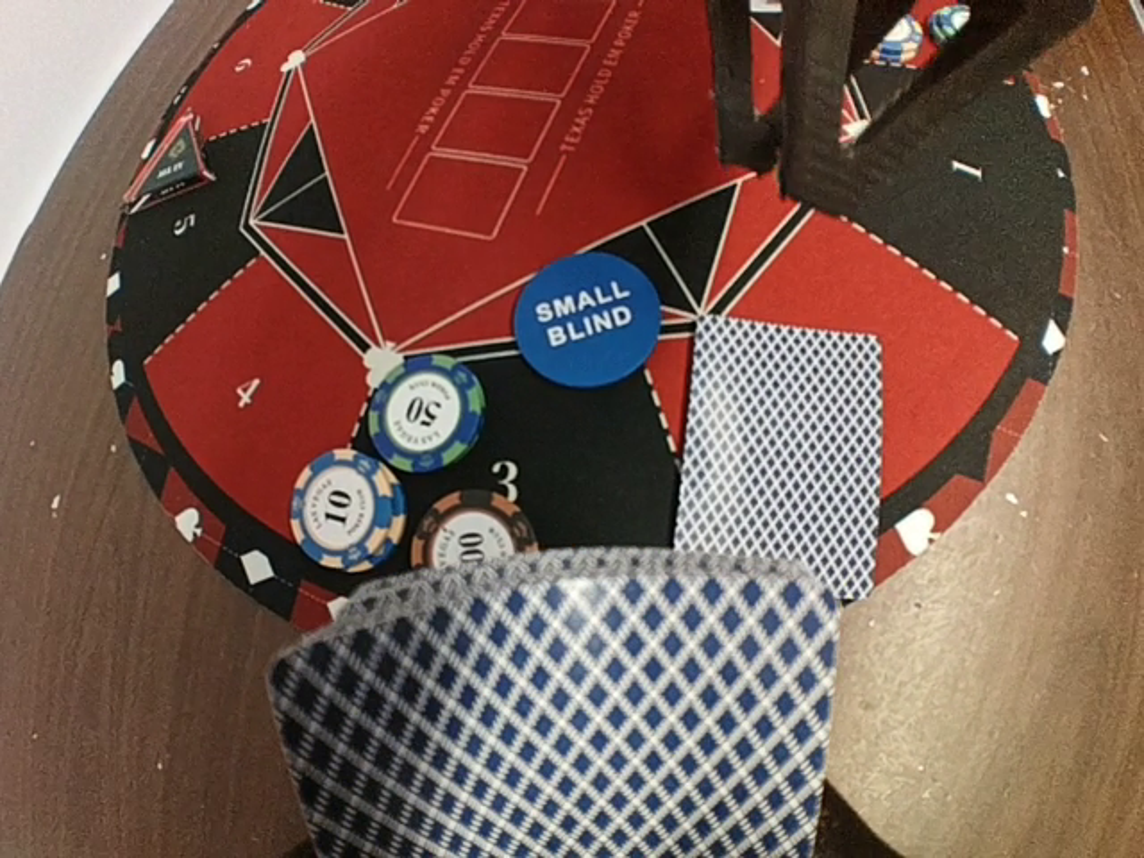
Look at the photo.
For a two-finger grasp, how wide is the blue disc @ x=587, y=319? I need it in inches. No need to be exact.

2 inches

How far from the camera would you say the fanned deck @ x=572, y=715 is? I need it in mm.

62 millimetres

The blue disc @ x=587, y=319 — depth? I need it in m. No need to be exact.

0.19 metres

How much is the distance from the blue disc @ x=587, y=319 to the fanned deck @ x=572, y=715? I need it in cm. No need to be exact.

15 centimetres

